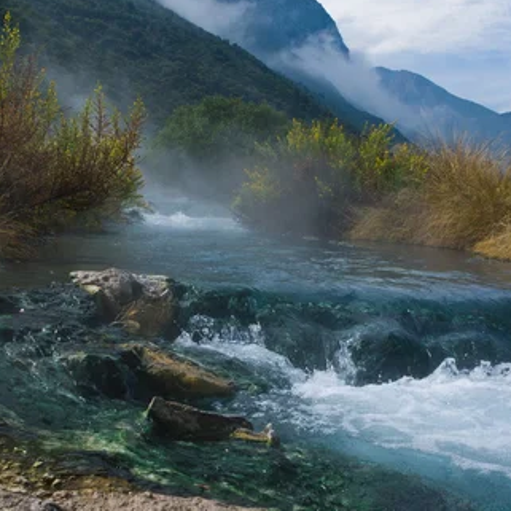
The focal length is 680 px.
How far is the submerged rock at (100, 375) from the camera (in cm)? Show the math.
Opposite edges: (65, 367), (126, 376)
True size ≈ 36.8 cm
Size in pixels = √((126 - 65)² + (376 - 367)²) = 62 px
Depth = focal length × true size / size in pixels = 680 × 36.8 / 62 = 403.6 cm
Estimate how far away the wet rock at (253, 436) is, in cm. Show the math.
Opposite edges: (230, 437), (275, 431)
True size ≈ 23.4 cm
Size in pixels = √((275 - 230)² + (437 - 431)²) = 45 px
Depth = focal length × true size / size in pixels = 680 × 23.4 / 45 = 353.6 cm
